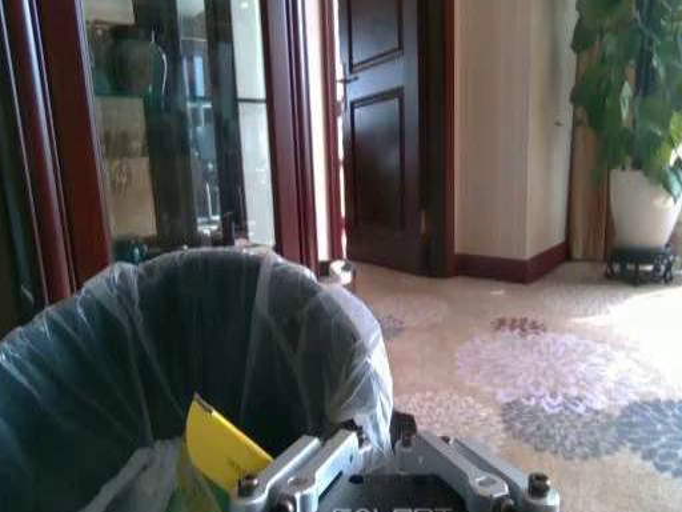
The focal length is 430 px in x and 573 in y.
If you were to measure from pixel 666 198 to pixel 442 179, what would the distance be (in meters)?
1.036

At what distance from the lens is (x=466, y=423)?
1.067 m

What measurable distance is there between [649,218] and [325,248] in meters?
1.547

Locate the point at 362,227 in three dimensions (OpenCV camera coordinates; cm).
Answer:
(14.4, -13.7, 283.5)

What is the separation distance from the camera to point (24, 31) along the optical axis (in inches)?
25.75

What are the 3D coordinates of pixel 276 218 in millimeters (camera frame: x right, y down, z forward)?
(-145, -63, 989)

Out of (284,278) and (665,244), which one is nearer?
(284,278)

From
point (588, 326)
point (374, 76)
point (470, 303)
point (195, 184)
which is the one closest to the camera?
point (195, 184)

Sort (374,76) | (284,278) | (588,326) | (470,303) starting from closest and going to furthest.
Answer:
(284,278)
(588,326)
(470,303)
(374,76)

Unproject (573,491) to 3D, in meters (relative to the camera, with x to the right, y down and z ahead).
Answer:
(0.457, 0.347, 0.816)

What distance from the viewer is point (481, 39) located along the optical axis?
7.360ft

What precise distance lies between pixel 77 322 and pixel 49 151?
543mm

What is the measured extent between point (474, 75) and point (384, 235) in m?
0.850

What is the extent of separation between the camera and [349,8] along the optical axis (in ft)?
9.011

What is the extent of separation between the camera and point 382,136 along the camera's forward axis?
103.02 inches

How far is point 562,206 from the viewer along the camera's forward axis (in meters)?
2.505

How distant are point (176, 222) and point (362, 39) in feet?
6.845

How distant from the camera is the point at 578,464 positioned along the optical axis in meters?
0.886

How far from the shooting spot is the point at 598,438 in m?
0.964

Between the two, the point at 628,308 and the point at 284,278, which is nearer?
the point at 284,278

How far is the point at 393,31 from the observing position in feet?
8.119

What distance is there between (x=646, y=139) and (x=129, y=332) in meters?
2.240

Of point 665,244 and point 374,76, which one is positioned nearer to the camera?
point 665,244
